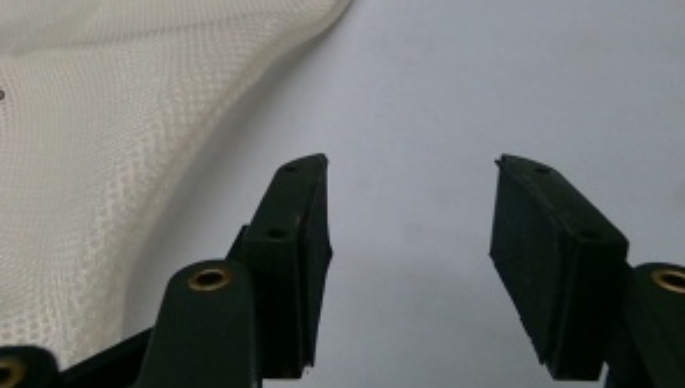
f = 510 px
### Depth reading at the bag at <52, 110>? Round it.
about 26 centimetres

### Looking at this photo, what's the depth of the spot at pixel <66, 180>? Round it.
about 23 centimetres

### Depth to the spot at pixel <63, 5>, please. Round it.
about 35 centimetres

